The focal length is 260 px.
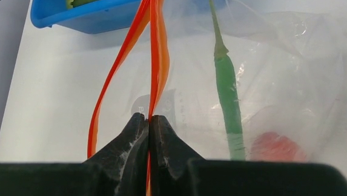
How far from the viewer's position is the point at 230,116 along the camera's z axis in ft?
1.235

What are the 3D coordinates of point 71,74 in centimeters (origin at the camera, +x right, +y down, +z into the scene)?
(-23.4, -5.4, 58.2)

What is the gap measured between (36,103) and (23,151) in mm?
121

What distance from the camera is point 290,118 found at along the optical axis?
346 mm

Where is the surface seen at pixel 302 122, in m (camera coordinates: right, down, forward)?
(0.161, 0.030, 0.339)

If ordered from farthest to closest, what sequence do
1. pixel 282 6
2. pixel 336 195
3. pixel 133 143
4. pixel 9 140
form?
pixel 9 140 → pixel 282 6 → pixel 133 143 → pixel 336 195

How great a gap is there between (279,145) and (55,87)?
1.628ft

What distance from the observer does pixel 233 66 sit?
388 millimetres

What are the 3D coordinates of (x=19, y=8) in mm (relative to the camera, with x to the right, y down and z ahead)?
(-466, -271, 740)

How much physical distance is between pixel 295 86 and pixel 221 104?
99mm

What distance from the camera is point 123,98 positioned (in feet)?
1.597

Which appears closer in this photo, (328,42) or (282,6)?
(328,42)

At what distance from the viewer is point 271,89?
14.16 inches

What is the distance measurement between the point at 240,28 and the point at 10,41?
26.30 inches

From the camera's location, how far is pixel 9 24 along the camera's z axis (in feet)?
2.355

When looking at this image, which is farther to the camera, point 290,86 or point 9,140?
point 9,140

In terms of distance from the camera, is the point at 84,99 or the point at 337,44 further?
the point at 84,99

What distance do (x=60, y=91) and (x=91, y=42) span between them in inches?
5.40

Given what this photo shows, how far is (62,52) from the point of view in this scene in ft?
2.022

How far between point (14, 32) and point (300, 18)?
2.459 feet

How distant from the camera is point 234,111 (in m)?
0.375

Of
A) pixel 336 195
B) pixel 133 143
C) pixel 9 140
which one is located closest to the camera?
pixel 336 195

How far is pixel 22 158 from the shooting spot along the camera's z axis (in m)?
0.614
